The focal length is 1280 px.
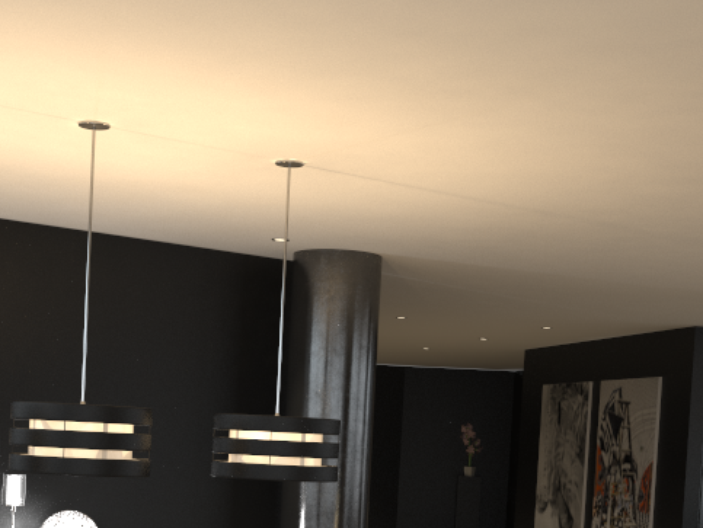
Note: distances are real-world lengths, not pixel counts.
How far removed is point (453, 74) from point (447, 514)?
15.5 meters

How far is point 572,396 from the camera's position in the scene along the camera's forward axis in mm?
13571

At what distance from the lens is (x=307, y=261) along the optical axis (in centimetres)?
794

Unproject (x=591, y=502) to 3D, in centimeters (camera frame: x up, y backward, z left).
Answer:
(-239, -1293, -243)

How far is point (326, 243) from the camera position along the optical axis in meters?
7.69

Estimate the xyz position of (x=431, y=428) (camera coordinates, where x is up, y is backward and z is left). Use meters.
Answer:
(-2.43, -19.17, -1.20)

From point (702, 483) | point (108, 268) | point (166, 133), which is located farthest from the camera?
point (702, 483)

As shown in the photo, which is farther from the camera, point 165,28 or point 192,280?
point 192,280

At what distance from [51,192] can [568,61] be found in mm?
3225

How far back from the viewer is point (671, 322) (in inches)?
443

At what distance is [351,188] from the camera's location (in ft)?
19.7

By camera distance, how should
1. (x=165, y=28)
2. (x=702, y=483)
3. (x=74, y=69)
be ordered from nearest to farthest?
(x=165, y=28), (x=74, y=69), (x=702, y=483)

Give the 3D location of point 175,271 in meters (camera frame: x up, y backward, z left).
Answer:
(-0.04, -7.91, 1.07)

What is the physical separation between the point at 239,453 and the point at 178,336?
2.84 m

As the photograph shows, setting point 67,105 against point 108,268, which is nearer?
point 67,105

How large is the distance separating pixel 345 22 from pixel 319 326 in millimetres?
4254

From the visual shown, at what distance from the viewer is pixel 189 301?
26.1ft

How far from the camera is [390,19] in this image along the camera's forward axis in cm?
367

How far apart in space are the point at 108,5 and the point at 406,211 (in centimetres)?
308

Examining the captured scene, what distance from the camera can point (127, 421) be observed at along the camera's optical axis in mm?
4660

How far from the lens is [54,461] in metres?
4.55

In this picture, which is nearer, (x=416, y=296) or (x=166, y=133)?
(x=166, y=133)

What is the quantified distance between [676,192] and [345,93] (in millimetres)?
2006
